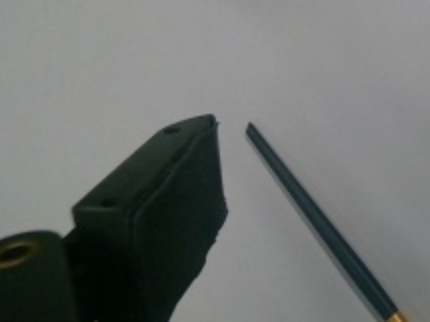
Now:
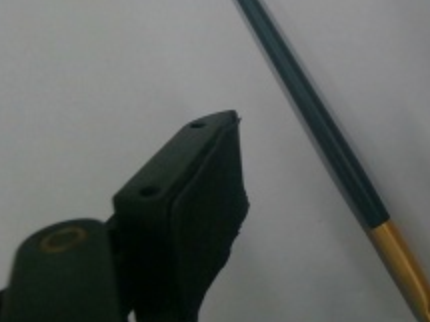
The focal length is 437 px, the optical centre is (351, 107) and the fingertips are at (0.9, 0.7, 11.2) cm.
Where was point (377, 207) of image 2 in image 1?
[387, 301]
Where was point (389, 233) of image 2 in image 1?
out of view
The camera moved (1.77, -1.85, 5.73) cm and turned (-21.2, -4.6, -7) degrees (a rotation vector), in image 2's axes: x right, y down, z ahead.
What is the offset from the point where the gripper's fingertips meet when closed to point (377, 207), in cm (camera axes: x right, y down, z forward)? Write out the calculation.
Match in image 1: (387, 301)
Lens distortion: small
Corrected for the turn = (387, 301) rotated by (21.2, 4.6, 7) degrees = (406, 134)
Disparity in y = 134 - 207 = -73 px
Pixels from centre = 134 - 107 = 27 px
Depth = (focal length * move down - pixels from centre * move ahead) / disparity = (437 * (-1.85) - 27 * 5.73) / (-73) = (-808.45 - 154.71) / (-73) = -963.16 / (-73) = 13.2 cm
Right of the camera = (x - centre x) * depth / focal length = (377 - 351) * 13.2 / 437 = 0.8 cm
Down from the camera = (y - centre y) * depth / focal length = (207 - 107) * 13.2 / 437 = 3.0 cm
From the fingertips = (right, down, depth) - fingertips = (0.8, 3.0, 13.2) - (0.9, 0.7, 11.2) = (-0.1, 2.3, 2.0) cm
Is that point where the fingertips would close? no
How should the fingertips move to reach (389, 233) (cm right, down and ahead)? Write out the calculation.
Match in image 1: out of view, so can't triangulate
Depth by eye: about 13.8 cm
Right of the camera = (x - centre x) * depth / focal length = (389 - 351) * 13.8 / 437 = 1.2 cm
Down from the camera = (y - centre y) * depth / focal length = (233 - 107) * 13.8 / 437 = 4.0 cm
From the fingertips = (right, down, depth) - fingertips = (1.2, 4.0, 13.8) - (0.9, 0.7, 11.2) = (0.3, 3.3, 2.6) cm
Is that point where the fingertips would close? no
